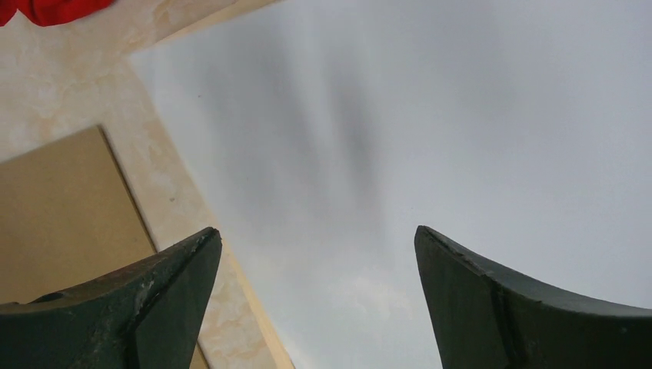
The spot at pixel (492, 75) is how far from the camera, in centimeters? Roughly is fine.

21

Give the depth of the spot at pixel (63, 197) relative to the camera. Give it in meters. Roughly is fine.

0.29

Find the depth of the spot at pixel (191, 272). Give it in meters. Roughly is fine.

0.11

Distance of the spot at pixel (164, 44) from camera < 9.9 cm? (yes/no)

No

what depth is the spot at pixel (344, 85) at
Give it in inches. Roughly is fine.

9

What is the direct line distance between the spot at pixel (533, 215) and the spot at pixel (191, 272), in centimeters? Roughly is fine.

22

